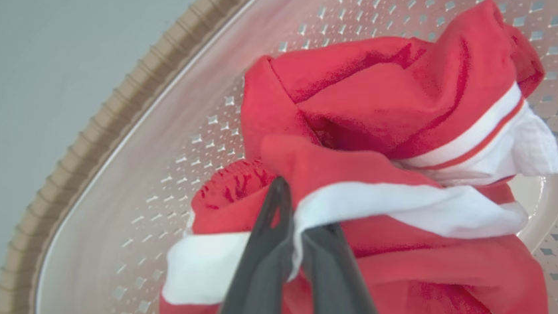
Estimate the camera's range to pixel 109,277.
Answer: Approximately 6.3 inches
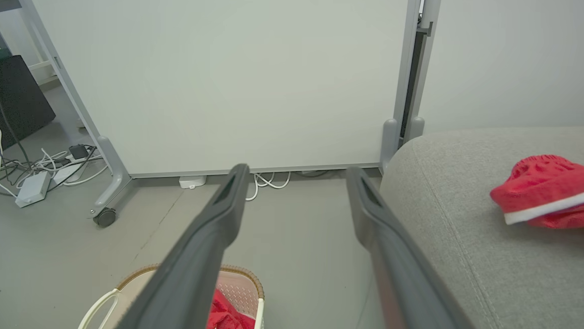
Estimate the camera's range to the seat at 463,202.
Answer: Approximately 11.8 inches
